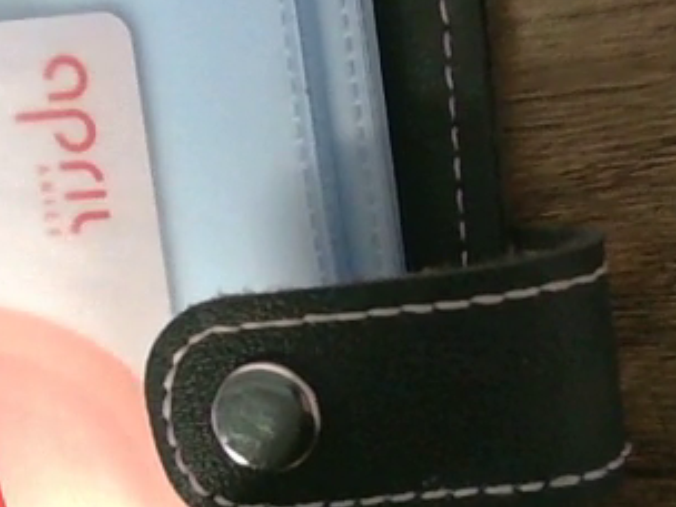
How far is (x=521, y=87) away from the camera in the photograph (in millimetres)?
84

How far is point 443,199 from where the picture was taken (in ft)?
0.280

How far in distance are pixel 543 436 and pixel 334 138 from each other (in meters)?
0.034

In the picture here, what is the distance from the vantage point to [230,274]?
0.298 ft

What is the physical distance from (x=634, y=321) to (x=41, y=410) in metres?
0.070

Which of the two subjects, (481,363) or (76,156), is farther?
(76,156)

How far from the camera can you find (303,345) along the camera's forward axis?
0.073 metres

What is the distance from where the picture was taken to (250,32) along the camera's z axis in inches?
3.33

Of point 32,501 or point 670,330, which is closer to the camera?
point 670,330

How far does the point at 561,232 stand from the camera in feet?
0.279

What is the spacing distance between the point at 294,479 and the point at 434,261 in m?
0.026

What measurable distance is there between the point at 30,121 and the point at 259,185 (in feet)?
0.092

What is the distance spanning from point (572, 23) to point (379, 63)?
0.019m

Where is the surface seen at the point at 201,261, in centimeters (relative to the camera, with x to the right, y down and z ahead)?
(-1.4, 0.1, 9.2)

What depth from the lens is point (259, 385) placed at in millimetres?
74

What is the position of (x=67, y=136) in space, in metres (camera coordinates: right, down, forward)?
(-0.029, -0.012, 0.095)

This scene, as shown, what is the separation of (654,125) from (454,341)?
0.093 feet

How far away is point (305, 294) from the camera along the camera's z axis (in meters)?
0.073

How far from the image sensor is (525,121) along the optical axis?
85 millimetres

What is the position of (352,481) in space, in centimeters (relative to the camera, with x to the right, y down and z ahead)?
(0.1, 2.0, 7.5)

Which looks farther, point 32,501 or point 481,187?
point 32,501
